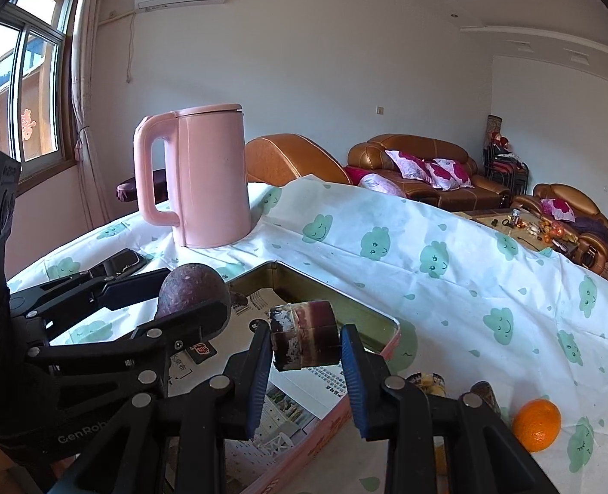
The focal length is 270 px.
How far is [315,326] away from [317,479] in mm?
113

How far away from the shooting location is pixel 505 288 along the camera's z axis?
0.958 feet

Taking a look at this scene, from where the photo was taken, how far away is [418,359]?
0.209 metres

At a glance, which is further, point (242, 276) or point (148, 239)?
point (148, 239)

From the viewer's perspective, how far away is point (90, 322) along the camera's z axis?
219mm

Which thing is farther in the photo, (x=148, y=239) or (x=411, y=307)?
(x=148, y=239)

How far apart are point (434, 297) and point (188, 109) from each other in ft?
1.336

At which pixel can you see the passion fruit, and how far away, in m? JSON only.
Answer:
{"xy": [191, 290], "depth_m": 0.137}

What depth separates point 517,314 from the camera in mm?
245

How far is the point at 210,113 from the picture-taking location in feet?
1.029

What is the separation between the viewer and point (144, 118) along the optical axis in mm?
281

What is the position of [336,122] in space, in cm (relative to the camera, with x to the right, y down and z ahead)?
(32.4, -127.7, 247.2)

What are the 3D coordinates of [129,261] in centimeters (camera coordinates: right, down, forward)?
(-26.2, 1.7, 33.3)

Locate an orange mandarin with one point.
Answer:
(535, 424)

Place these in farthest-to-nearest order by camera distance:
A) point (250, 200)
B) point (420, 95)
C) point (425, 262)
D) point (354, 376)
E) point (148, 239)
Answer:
point (420, 95)
point (250, 200)
point (148, 239)
point (425, 262)
point (354, 376)

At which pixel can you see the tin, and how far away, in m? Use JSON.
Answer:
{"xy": [381, 314], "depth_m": 0.199}

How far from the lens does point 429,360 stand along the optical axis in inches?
8.12

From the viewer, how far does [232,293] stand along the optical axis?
0.807ft

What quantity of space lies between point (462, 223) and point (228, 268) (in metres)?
0.346

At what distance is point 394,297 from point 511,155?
4.167 meters
